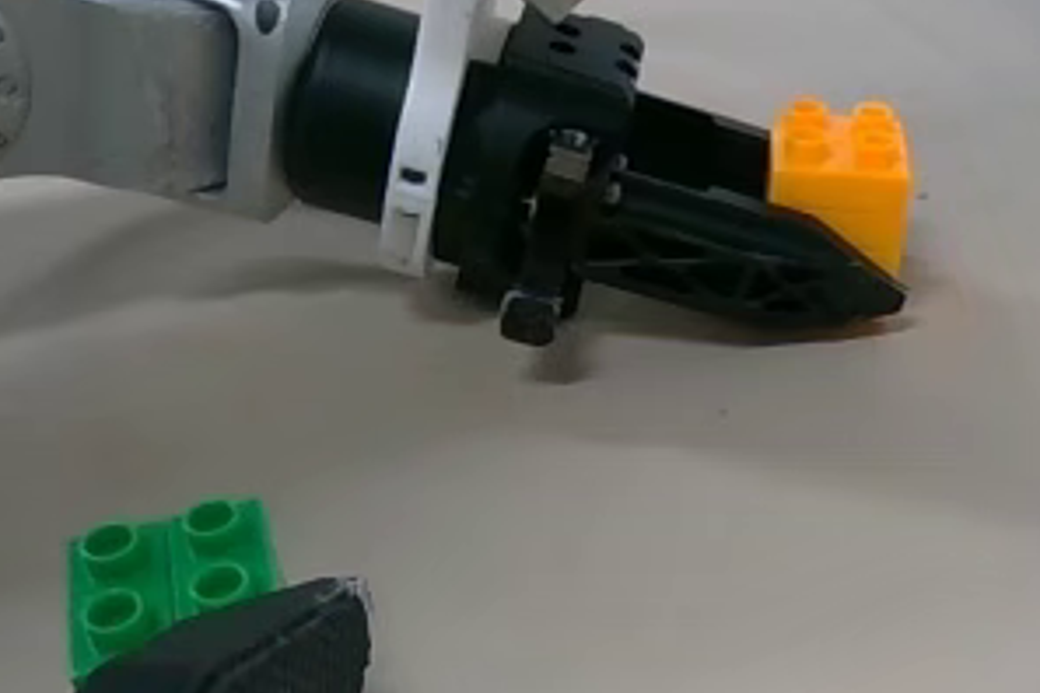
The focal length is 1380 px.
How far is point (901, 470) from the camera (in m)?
0.280
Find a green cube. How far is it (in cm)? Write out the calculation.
Position in the image: (145, 575)
Opposite edges: (66, 613), (266, 519)
Size in the image = sqrt((266 - 66)^2 + (613 - 519)^2) = 221 px
Physical size ≈ 3.5 cm
Distance from the camera = focal length * physical size / size in the image = 1380 * 3.5 / 221 = 21.9 cm
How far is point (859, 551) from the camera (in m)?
0.263
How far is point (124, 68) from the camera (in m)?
0.276
